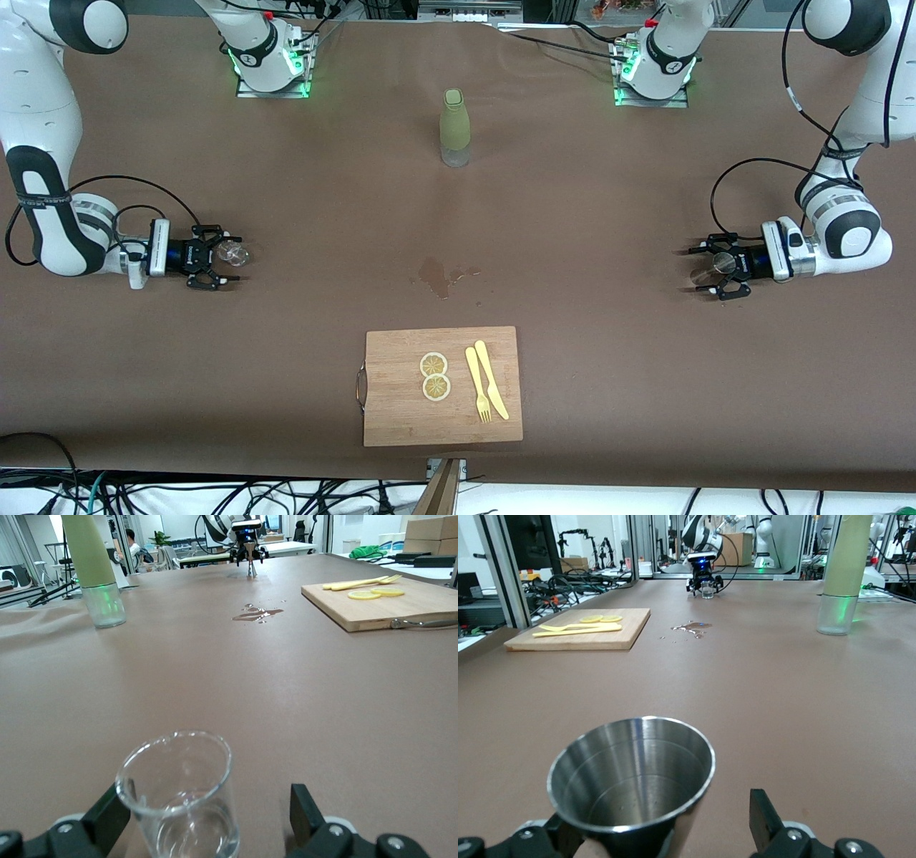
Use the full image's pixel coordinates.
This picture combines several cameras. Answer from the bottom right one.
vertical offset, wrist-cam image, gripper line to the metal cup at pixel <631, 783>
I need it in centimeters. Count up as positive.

+2.3

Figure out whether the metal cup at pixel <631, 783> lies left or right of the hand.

left

